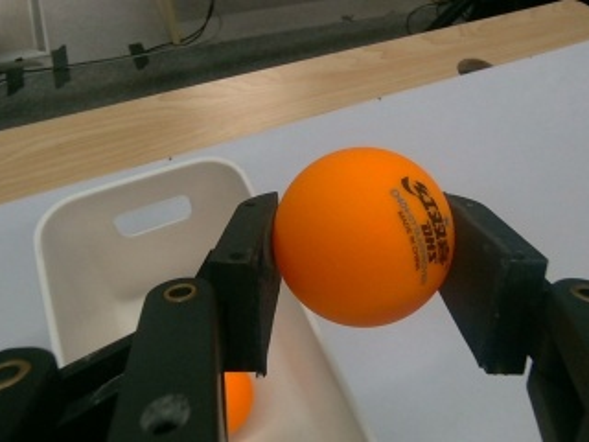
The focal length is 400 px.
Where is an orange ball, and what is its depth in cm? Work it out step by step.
Position in the image: (363, 229)
Edge pixels: (273, 236), (453, 236)
Size in the image = 453 − 273 = 180 px
Physical size ≈ 4.0 cm
Distance from the camera = focal length × physical size / size in the image = 400 × 4.0 / 180 = 8.9 cm
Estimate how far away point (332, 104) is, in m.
0.408
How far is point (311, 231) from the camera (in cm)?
8.5
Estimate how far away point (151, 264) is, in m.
0.245
